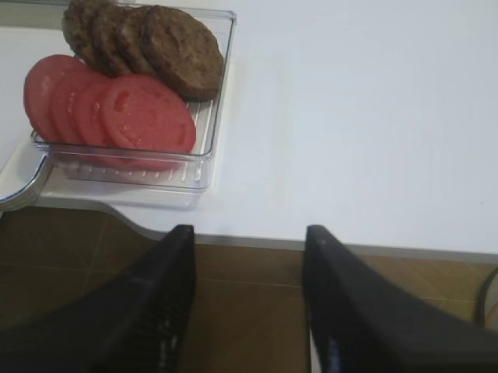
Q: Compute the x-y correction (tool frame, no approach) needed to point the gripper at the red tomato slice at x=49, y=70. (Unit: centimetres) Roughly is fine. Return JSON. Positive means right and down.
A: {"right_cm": -15, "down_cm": -4}
